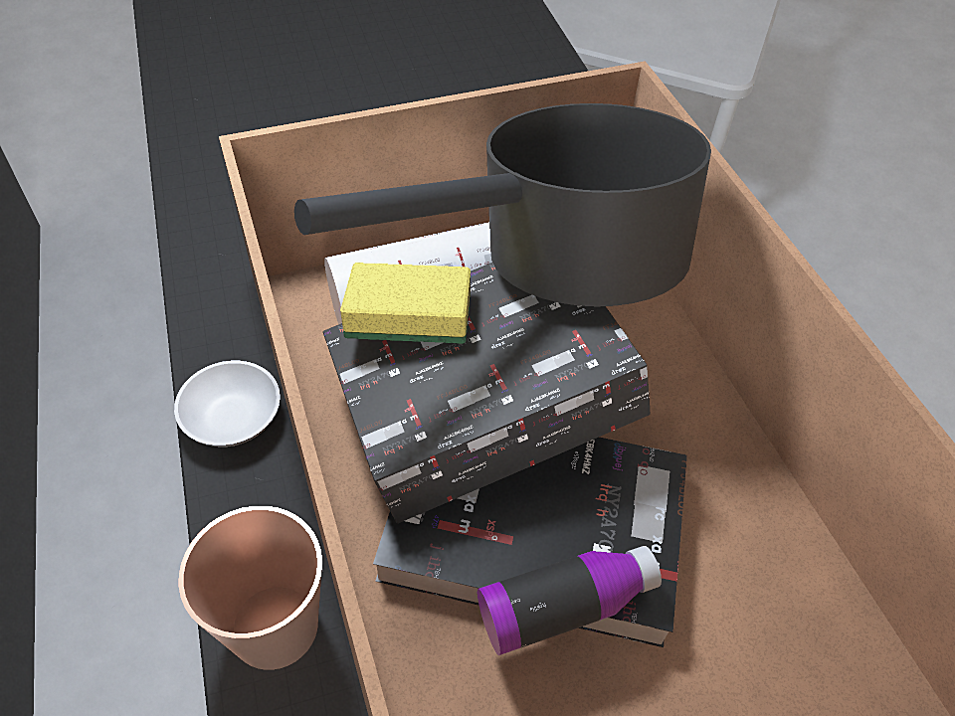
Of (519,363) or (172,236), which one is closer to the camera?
(519,363)

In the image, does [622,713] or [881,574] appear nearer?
[622,713]

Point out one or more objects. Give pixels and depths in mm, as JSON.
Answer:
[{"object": "bowl", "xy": [227, 403], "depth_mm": 747}, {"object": "box", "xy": [486, 394], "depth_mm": 631}]

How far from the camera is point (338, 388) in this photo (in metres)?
0.76

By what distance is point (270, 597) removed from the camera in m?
0.64

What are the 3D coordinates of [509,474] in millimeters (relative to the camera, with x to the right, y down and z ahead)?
(25, 90, 654)

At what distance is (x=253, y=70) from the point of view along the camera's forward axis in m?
1.06

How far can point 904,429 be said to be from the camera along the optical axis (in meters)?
0.58

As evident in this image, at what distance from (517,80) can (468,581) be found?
2.249ft

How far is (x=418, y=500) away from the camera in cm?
63.5

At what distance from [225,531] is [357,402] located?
0.14 m

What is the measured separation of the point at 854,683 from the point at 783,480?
0.17 m

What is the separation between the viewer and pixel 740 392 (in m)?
0.77

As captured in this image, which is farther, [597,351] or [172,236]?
[172,236]

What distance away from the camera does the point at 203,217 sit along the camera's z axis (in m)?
0.90

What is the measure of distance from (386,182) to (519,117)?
0.16m

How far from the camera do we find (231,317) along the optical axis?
813 millimetres

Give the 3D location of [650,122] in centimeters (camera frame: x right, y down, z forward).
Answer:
(14.3, -19.5, 70.5)
